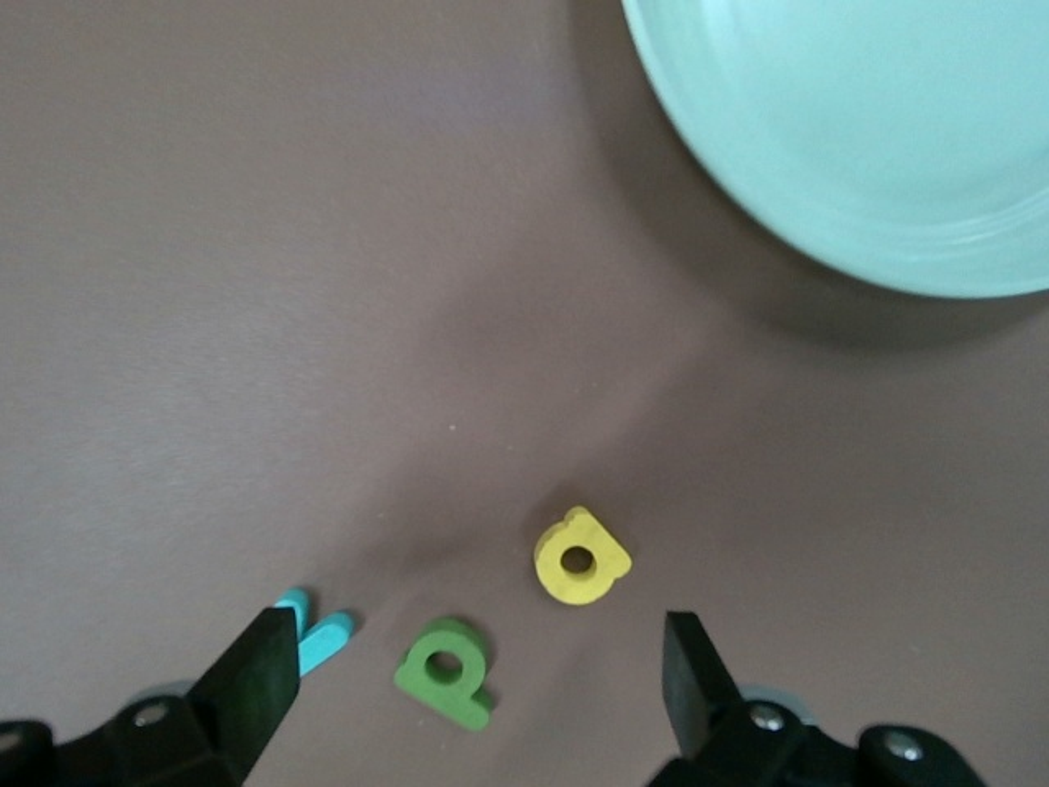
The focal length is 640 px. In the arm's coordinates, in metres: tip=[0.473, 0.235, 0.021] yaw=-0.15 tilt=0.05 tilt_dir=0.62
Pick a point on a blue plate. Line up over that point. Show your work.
Blue plate: at (876, 130)
Where the gripper would land: (488, 582)
Error right in the picture ≈ 0.114 m
Error up in the picture ≈ 0.134 m
Picture right, in the arm's axes = (cos(yaw), sin(yaw)) = (cos(-0.15), sin(-0.15)) = (0.989, -0.149)
Picture up, in the arm's axes = (-sin(yaw), cos(yaw)) = (0.149, 0.989)
Move = error right × picture right + error up × picture up = 0.114 × (0.989, -0.149) + 0.134 × (0.149, 0.989) = (0.133, 0.116) m
New position = tip + move = (0.473, 0.235) + (0.133, 0.116) = (0.606, 0.351) m
Length of the move = √(0.133² + 0.116²) = 0.176 m
Lined up before the move (within 0.02 m)? 0.176 ≥ 0.02, so no
